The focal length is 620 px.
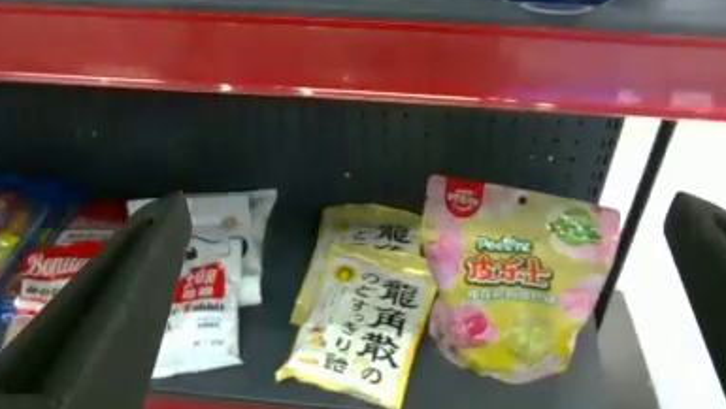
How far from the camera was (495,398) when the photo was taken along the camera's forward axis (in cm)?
61.8

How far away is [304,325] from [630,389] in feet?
2.653

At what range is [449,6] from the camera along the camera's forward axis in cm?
30.9

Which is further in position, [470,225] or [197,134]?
[197,134]

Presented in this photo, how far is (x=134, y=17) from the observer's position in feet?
1.068

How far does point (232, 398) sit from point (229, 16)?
0.427 metres

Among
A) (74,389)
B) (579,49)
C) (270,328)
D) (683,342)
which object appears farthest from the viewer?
(683,342)

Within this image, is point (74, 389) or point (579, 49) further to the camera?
point (579, 49)

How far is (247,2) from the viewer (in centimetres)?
31.9

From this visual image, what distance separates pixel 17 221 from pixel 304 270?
1.197 ft

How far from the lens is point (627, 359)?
122.1 cm

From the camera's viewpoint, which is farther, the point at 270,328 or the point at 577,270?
the point at 270,328

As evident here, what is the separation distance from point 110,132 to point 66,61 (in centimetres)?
48.3

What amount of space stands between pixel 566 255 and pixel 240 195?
0.389 meters

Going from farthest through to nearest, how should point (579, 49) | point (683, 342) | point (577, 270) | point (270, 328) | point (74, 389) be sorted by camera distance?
point (683, 342) > point (270, 328) > point (577, 270) > point (579, 49) > point (74, 389)

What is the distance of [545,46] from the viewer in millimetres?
302

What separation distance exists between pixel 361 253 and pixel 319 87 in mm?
425

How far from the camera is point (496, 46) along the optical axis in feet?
1.000

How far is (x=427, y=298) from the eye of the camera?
682mm

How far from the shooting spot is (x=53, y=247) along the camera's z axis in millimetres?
738

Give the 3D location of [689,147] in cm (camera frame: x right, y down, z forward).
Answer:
(90.9, -15.6, 171.2)

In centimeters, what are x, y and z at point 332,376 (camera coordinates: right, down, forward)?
(-2.9, 17.4, 62.0)

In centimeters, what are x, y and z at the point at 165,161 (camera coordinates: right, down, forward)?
(-25.4, -5.5, 81.6)
